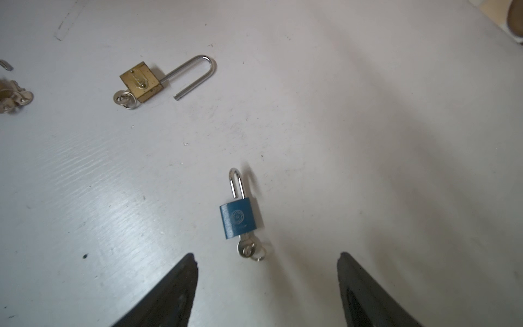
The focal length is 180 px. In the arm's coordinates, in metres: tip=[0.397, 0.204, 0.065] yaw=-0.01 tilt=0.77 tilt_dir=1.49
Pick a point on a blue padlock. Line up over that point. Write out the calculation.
Blue padlock: pixel (238, 217)
Where the gripper would land: (261, 248)
Gap right in the picture ≈ -0.018 m
Gap up in the picture ≈ 0.023 m
Picture right, in the arm's axes = (cos(yaw), sin(yaw)) = (cos(-0.01), sin(-0.01)) = (1.000, -0.010)
Picture up, in the arm's axes = (-sin(yaw), cos(yaw)) = (0.010, 1.000)
Move = gap right * picture right + gap up * picture up = -0.018 * (1.000, -0.010) + 0.023 * (0.010, 1.000) = (-0.018, 0.023) m
Target = tip + move = (0.397, 0.204) + (-0.018, 0.023) = (0.379, 0.227) m
Length of the move = sqrt((-0.018)^2 + 0.023^2) = 0.029 m
Lined up to begin with (within 0.02 m)? 0.029 >= 0.02, so no
